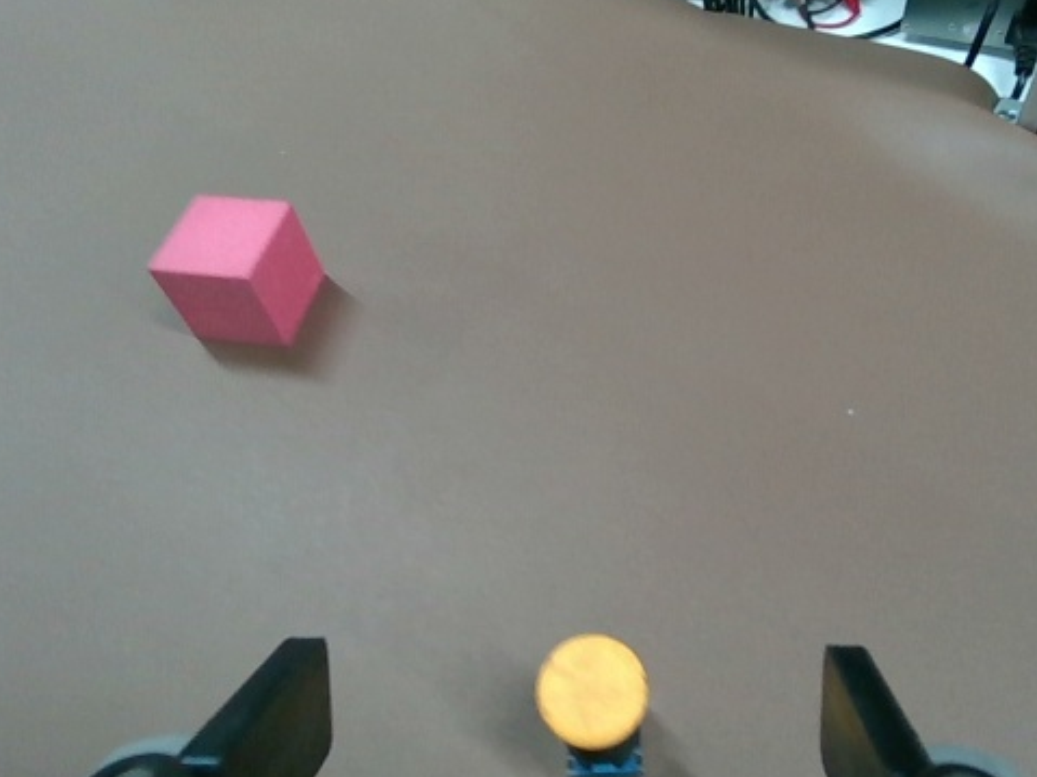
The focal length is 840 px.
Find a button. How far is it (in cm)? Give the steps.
Position in the image: (592, 698)
Endpoints: (537, 709), (648, 709)
Size in pixels = 648 - 537 = 111 px
Actual size: about 3.8 cm
Distance from the camera = focal length * actual size / size in pixels = 840 * 3.8 / 111 = 28.8 cm
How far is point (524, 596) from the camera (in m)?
0.389
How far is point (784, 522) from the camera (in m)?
0.404
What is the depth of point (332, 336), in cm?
48.8
